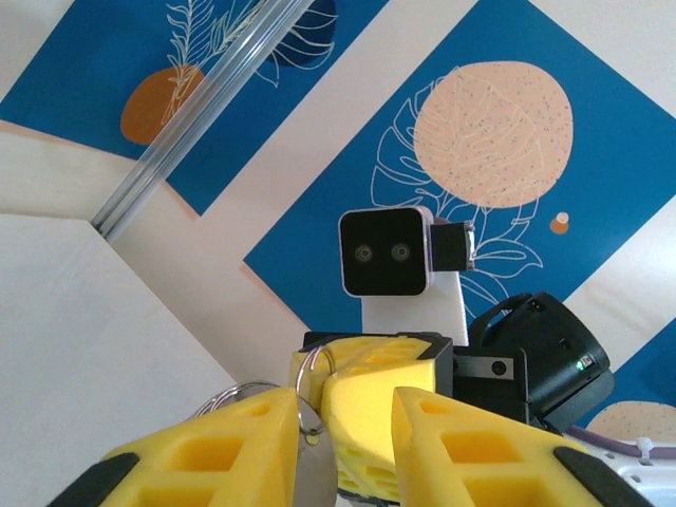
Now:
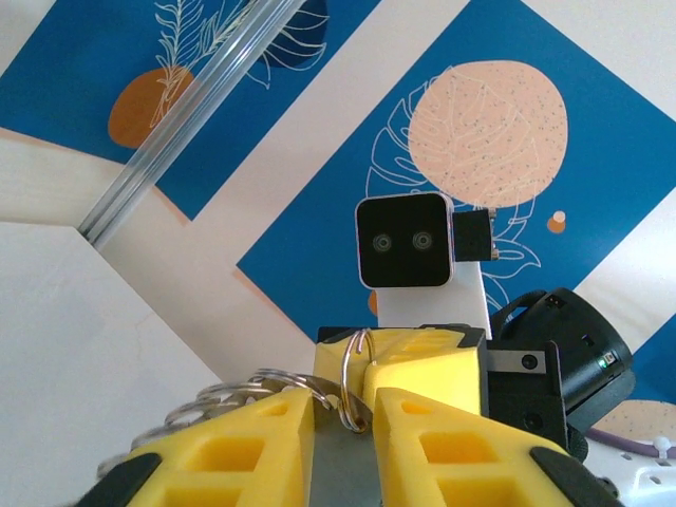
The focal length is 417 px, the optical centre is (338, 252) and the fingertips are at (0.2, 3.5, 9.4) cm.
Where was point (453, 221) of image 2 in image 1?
[431, 233]
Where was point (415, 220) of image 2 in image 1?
[394, 232]
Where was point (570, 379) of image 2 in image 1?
[549, 382]
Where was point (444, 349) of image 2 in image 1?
[403, 360]
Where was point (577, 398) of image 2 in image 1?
[554, 400]
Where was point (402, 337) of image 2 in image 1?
[371, 347]
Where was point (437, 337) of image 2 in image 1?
[404, 347]
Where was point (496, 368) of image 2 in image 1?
[469, 373]
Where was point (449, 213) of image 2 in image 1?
[426, 226]
